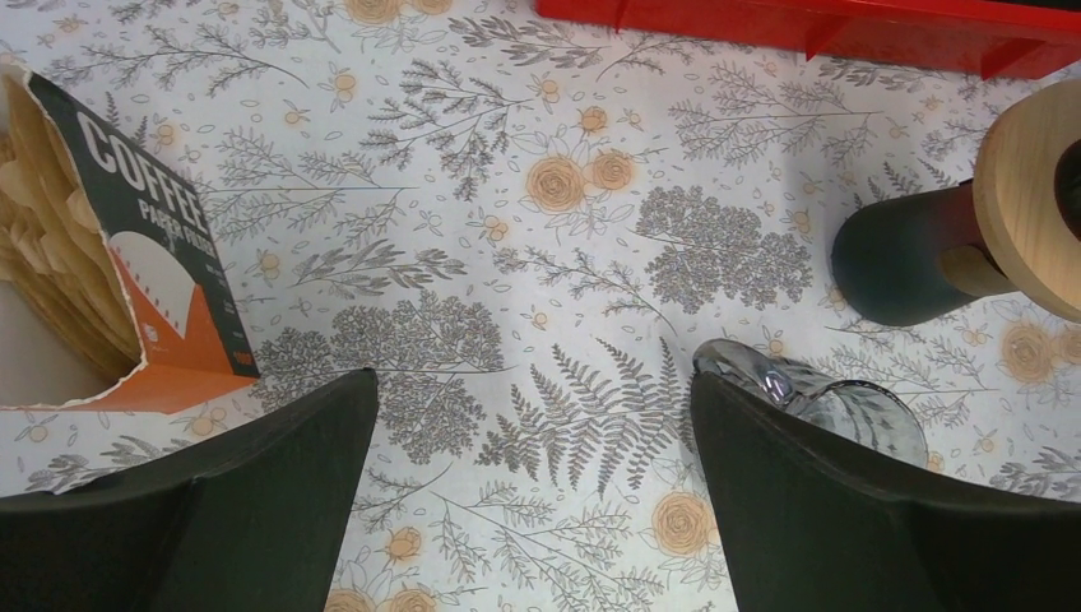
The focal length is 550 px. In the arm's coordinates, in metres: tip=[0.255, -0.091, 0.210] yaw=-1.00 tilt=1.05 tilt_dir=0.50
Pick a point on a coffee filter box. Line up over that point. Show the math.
Coffee filter box: pixel (77, 249)
Going straight down, the gripper lands at: (501, 395)
Gap right in the image ≈ -0.186 m
Gap up in the image ≈ 0.058 m
Image right, in the arm's axes = (cos(yaw), sin(yaw)) = (cos(-1.00), sin(-1.00)) = (0.540, -0.841)
Image up, in the arm's axes = (-sin(yaw), cos(yaw)) = (0.841, 0.540)
Move = gap right × image right + gap up × image up = -0.186 × (0.540, -0.841) + 0.058 × (0.841, 0.540) = (-0.052, 0.188) m
Goal = tip + move = (0.255, -0.091) + (-0.052, 0.188) = (0.203, 0.097) m
Distance to move = √((-0.052)² + 0.188²) = 0.195 m
Lined up before moving (within 0.02 m)? 0.195 ≥ 0.02, so no
